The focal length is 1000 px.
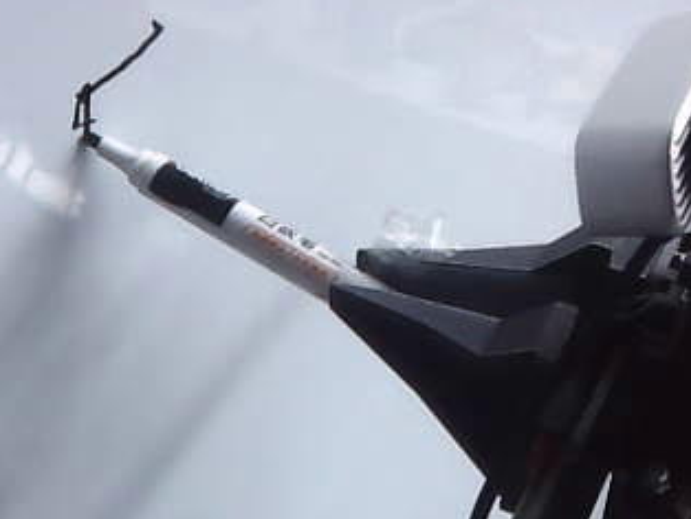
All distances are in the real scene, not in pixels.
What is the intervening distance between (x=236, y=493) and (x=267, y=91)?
0.614 feet

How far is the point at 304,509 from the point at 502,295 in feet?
0.784

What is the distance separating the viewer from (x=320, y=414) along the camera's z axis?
0.470 meters

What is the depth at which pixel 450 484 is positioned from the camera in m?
0.560

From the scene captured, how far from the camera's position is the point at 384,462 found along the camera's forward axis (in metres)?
0.515

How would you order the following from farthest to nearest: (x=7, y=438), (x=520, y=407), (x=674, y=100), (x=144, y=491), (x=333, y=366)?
(x=333, y=366), (x=144, y=491), (x=7, y=438), (x=520, y=407), (x=674, y=100)

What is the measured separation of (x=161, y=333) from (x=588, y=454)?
19.3 centimetres

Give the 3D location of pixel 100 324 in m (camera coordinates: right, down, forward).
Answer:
(-0.093, 0.024, 0.374)

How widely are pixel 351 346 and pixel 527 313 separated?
19.0cm

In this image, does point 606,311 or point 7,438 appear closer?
point 606,311

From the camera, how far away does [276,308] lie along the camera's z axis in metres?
0.428

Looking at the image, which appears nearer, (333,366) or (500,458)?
(500,458)

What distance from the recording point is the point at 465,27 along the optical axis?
436 millimetres

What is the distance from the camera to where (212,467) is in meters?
0.439

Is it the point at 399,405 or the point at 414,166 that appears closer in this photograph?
the point at 414,166

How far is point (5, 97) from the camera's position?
1.054ft

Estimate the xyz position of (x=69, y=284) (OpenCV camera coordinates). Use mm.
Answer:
(-100, 9, 360)

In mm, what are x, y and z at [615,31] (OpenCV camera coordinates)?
(127, -107, 497)

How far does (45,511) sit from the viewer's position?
1.280 ft

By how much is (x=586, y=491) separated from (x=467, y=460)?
0.311 metres

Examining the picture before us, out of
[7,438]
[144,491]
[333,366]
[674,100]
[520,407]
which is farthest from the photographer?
[333,366]

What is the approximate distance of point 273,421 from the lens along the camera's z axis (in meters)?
0.452

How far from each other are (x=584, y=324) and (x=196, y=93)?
16.8 cm
